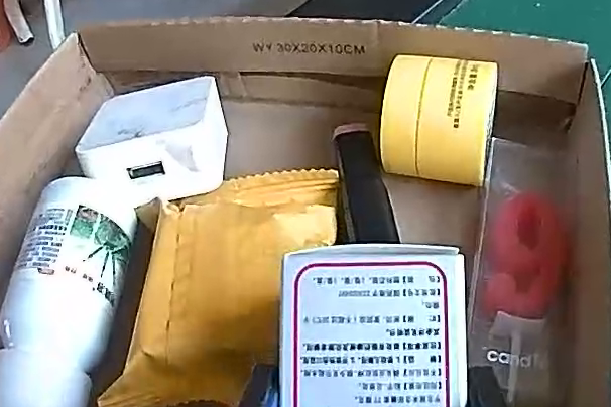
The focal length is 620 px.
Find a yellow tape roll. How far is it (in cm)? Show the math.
Position in the image: (439, 118)
Endpoints: (426, 181), (445, 57)
Size in the image = √((445 − 426)² + (181 − 57)²) = 125 px
Real size ≈ 3.8 cm
Distance from the camera = focal length × real size ÷ size in the image = 620 × 3.8 ÷ 125 = 18.8 cm
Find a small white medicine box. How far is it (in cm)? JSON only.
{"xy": [373, 369], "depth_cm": 11.0}
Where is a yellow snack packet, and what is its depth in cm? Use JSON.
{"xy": [229, 295], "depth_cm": 15.1}
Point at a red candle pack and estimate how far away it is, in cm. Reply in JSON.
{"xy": [526, 265], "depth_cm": 17.4}
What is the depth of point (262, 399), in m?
0.103
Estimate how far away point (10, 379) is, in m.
0.140
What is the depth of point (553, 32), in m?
0.269
